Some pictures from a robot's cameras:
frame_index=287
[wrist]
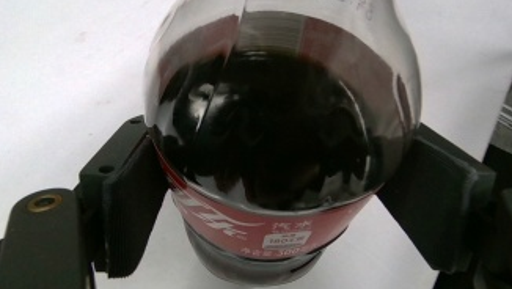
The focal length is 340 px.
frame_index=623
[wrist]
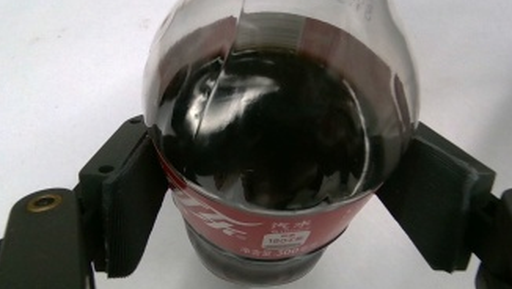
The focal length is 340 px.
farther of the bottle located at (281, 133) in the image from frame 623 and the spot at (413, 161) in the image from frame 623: The spot at (413, 161) in the image from frame 623
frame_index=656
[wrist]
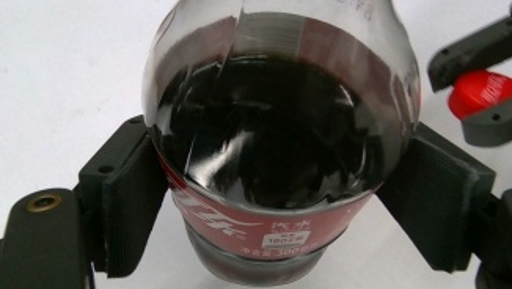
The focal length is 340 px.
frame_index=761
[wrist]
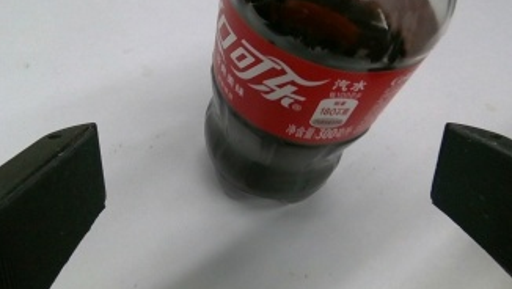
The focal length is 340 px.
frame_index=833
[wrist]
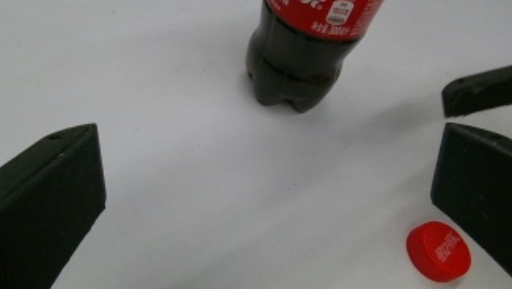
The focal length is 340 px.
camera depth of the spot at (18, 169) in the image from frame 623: 19 cm
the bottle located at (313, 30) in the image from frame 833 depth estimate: 17 cm
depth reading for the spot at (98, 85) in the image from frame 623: 22 cm
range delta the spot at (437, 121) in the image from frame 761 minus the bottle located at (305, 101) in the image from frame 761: 12 cm
